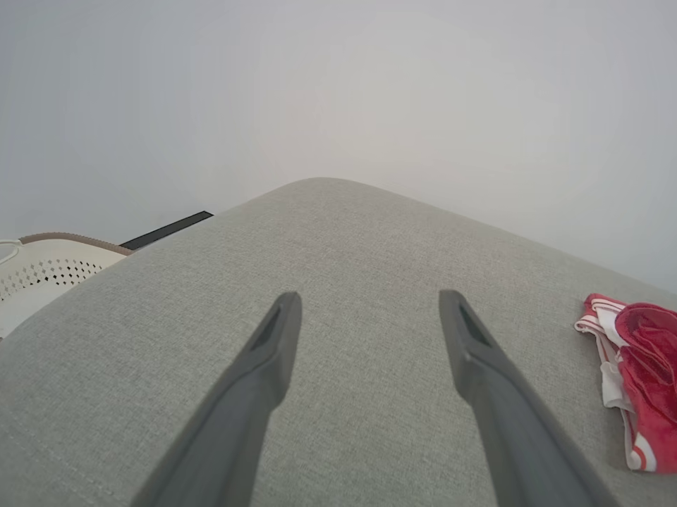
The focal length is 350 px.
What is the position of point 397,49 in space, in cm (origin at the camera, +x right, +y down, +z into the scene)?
(10.5, -36.7, 60.0)

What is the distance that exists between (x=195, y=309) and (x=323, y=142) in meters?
0.574

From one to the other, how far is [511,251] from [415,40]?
0.414 m

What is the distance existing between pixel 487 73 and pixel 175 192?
0.846 metres

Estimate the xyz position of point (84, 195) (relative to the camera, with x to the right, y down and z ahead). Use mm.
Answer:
(-546, -126, 786)

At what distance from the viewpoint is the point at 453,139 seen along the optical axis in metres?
0.632

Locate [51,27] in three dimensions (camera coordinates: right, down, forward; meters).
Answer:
(-0.501, -0.394, 0.611)

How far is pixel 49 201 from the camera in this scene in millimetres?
723

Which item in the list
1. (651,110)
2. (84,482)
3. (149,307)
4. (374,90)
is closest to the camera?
(84,482)

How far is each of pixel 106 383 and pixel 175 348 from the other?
0.142 feet

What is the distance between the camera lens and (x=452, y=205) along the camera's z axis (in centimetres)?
69.3

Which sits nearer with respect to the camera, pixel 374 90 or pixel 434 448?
pixel 434 448

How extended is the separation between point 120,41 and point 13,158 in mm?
302

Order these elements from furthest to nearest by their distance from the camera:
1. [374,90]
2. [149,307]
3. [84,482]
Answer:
[374,90], [149,307], [84,482]

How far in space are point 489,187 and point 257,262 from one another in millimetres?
495

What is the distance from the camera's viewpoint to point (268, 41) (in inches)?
28.13

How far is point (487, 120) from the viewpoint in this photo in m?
0.588

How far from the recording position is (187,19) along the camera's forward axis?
77.0 cm

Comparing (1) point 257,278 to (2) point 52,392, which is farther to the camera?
(1) point 257,278

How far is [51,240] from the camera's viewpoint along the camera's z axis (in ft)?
2.345

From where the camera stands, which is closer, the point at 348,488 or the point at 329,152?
the point at 348,488

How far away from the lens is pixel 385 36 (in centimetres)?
59.9

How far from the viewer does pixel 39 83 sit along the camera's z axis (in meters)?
0.634
